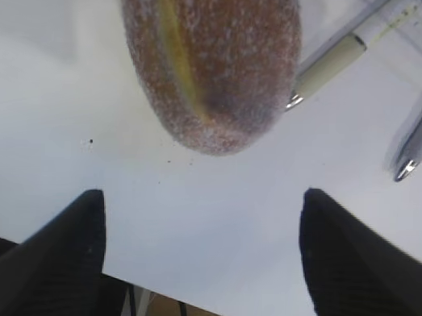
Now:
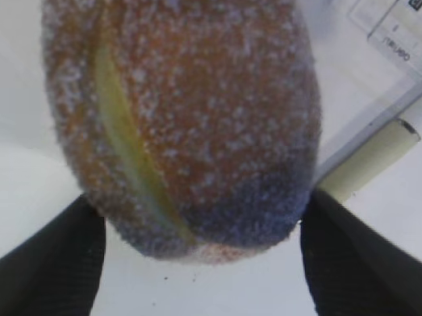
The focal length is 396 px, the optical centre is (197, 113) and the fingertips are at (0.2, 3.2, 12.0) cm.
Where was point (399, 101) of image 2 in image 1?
[353, 20]
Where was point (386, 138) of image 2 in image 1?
[341, 49]
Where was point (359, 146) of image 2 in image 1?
[320, 55]
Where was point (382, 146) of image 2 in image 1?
[338, 54]
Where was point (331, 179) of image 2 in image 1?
[300, 82]
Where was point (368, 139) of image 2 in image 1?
[328, 51]
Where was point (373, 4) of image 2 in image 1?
out of view
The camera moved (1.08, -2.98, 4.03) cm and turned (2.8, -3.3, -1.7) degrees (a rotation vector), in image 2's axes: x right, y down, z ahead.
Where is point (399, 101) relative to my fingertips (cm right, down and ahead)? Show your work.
Same point in image 1: (353, 20)
Lens distortion: small
Corrected for the turn = (353, 20) rotated by (-2.8, 3.3, 1.7) degrees = (381, 43)
Shift in y = 43 - 101 = -58 px
Pixels from centre = 43 - 113 = -70 px
Depth = (focal length * move down - pixels from centre * move ahead) / shift = (396 * (-2.98) - (-70) * 4.03) / (-58) = (-1180.08 - (-282.1)) / (-58) = -897.98 / (-58) = 15.5 cm
Right of the camera = (x - centre x) * depth / focal length = (399 - 197) * 15.5 / 396 = 7.9 cm
Down from the camera = (y - centre y) * depth / focal length = (101 - 113) * 15.5 / 396 = -0.5 cm
From the fingertips = (right, down, depth) - fingertips = (7.9, -0.5, 15.5) - (0.2, 3.2, 12.0) = (7.7, -3.7, 3.5) cm
Between the fingers? no
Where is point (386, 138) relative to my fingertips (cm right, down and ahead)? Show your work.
Same point in image 1: (341, 49)
Lens distortion: small
Corrected for the turn = (341, 49) rotated by (-2.8, 3.3, 1.7) degrees = (368, 72)
Shift in y = 72 - 138 = -66 px
Pixels from centre = 72 - 113 = -41 px
Depth = (focal length * move down - pixels from centre * move ahead) / shift = (396 * (-2.98) - (-41) * 4.03) / (-66) = (-1180.08 - (-165.23)) / (-66) = -1014.85 / (-66) = 15.4 cm
Right of the camera = (x - centre x) * depth / focal length = (386 - 197) * 15.4 / 396 = 7.3 cm
Down from the camera = (y - centre y) * depth / focal length = (138 - 113) * 15.4 / 396 = 1.0 cm
From the fingertips = (right, down, depth) - fingertips = (7.3, 1.0, 15.4) - (0.2, 3.2, 12.0) = (7.1, -2.2, 3.4) cm
Between the fingers? no
